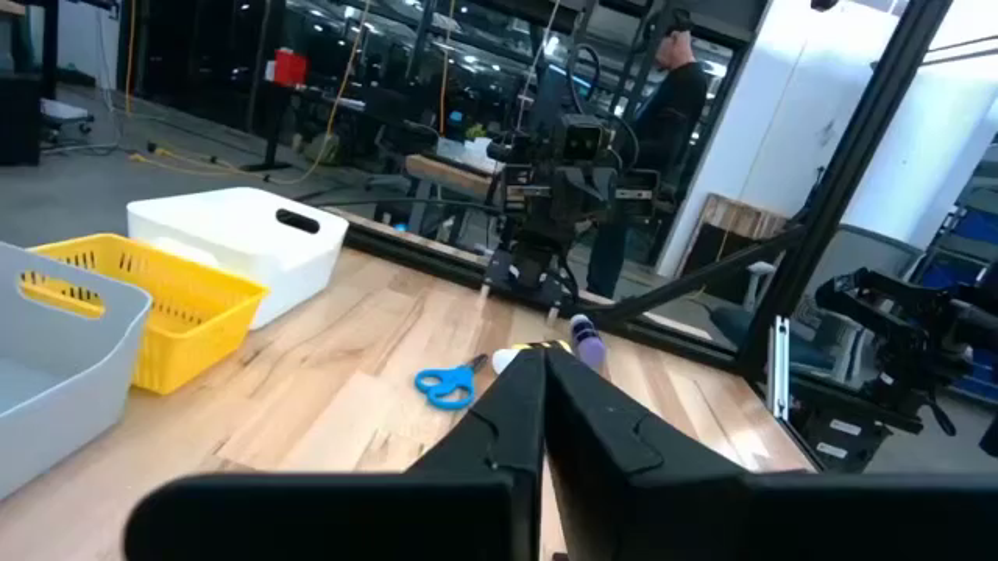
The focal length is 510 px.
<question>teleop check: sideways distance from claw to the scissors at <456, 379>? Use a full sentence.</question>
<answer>The left-right offset of the scissors at <456, 379> with respect to the end effector is 0.056 m to the left.</answer>
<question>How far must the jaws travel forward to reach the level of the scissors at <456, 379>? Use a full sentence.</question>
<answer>Looking down the gripper's axis, the fingertips are behind the scissors at <456, 379> by 0.332 m.</answer>
